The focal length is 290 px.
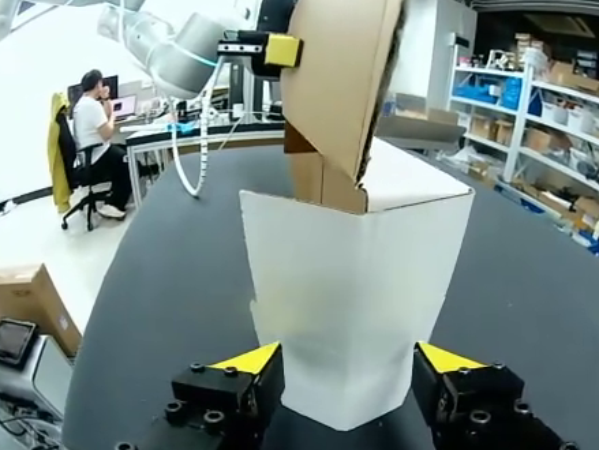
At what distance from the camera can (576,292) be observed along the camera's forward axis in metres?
0.218

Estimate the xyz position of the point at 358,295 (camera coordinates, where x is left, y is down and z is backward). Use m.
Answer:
(-0.017, 0.021, -0.081)

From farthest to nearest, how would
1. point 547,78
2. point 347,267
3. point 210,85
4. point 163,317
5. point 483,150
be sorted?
point 483,150 → point 547,78 → point 210,85 → point 163,317 → point 347,267

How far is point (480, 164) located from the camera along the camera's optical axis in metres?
2.561

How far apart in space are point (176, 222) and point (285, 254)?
313 millimetres

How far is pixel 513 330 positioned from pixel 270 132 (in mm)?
1344

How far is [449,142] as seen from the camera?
7.240ft

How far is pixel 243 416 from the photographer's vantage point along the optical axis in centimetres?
6.8

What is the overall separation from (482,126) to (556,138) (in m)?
0.974

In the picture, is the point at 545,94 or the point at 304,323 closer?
the point at 304,323

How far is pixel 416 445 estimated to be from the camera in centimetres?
11.5

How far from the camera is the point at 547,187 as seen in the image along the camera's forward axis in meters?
2.038

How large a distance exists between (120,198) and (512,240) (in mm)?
2550

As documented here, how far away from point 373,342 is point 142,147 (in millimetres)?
1433

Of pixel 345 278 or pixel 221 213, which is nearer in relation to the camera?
pixel 345 278

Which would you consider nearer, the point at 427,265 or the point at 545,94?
the point at 427,265

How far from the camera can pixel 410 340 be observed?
0.101m

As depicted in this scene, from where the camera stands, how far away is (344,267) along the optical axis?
0.079 m

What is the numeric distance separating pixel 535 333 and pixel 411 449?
0.166 meters

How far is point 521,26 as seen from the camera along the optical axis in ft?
7.269

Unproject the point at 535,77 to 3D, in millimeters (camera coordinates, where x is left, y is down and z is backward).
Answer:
(-2151, -1518, -1785)

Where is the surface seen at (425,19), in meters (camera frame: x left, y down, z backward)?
(-1.458, -2.733, -2.776)

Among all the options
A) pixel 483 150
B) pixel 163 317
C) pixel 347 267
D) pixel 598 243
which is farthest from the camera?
pixel 483 150
